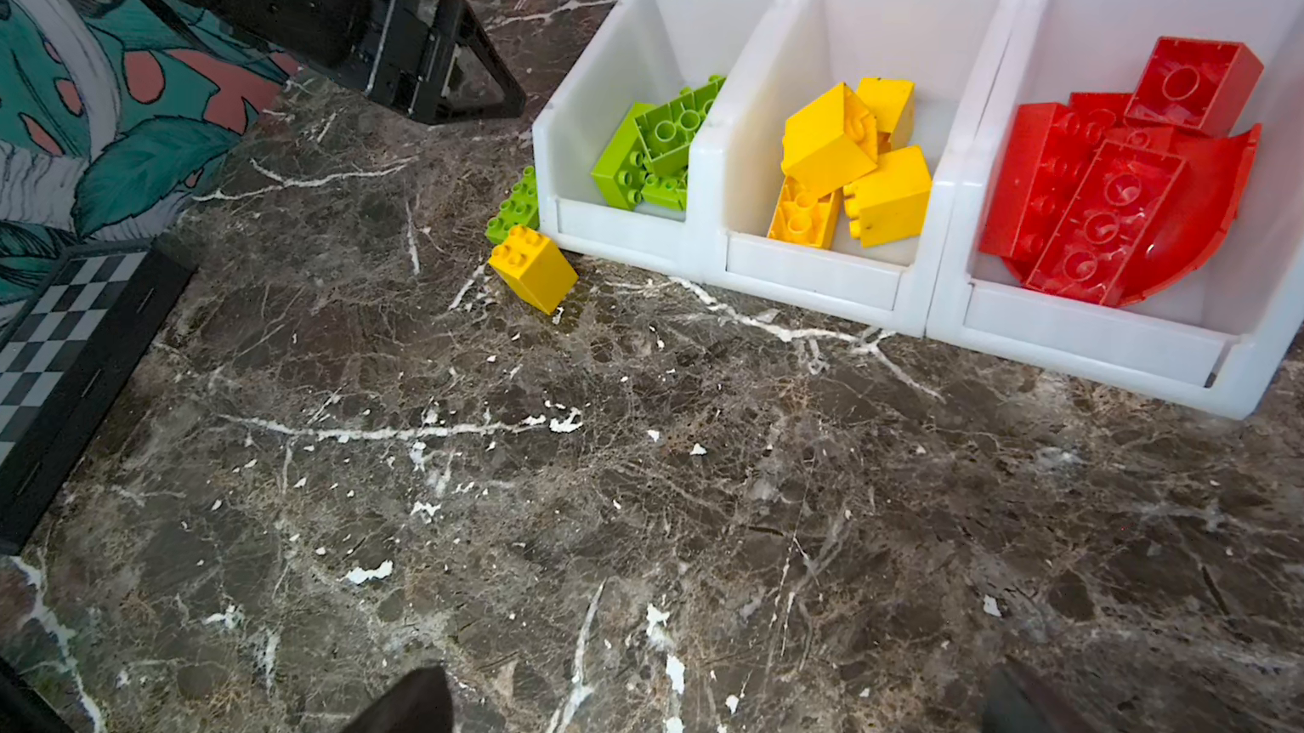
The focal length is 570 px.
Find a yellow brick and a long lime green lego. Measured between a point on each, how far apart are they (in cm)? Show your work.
Yellow brick: at (528, 259), depth ≈ 34.7 cm
Long lime green lego: at (619, 171), depth ≈ 36.8 cm
Offset in the image plane ≈ 7.7 cm
Depth offset = 36.8 - 34.7 = 2.1 cm
Straight-line distance = sqrt(offset in the image plane^2 + depth offset^2) = sqrt(7.7^2 + 2.1^2) = 8.0 cm
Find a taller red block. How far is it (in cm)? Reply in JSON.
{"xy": [1203, 75], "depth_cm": 24.1}
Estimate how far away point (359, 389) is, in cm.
39.4
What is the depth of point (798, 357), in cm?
31.0
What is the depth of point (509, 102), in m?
0.369
